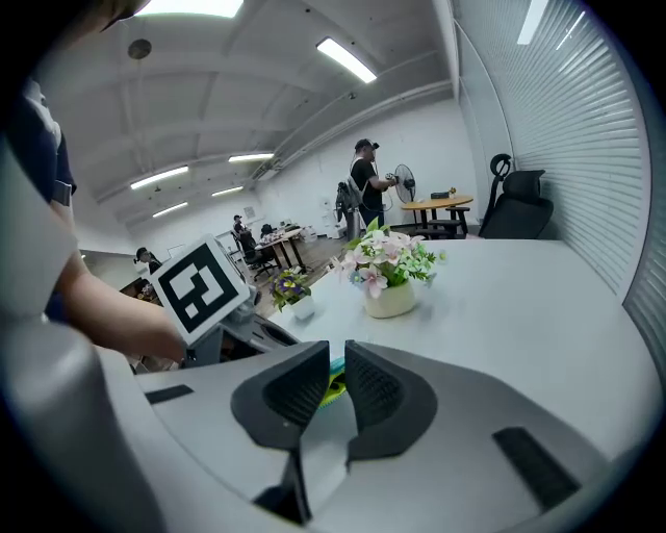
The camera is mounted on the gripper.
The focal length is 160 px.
Q: How much distance separates the camera from pixel <404, 213>? I need it in m. Just the number.
A: 3.31
Q: Any idea how far pixel <260, 209> is from pixel <333, 142>? I need it in m. Just the number.
A: 3.93
Q: Tell me the distance from the viewpoint to pixel <370, 324>. I need it in m. Just the number.
A: 0.35
Q: Distance of pixel <413, 205> from the lens? I need it in m. Just the number.
A: 1.92
Q: How far do you reckon pixel <370, 324> is from pixel <442, 155>? I need it in m. Just the number.
A: 3.55
Q: Does pixel <442, 155> sit beyond the 5 m mark from the camera? Return a boolean.
A: False
Q: Estimate the camera's range to pixel <260, 209>. I need it in m. Just the number.
A: 5.85
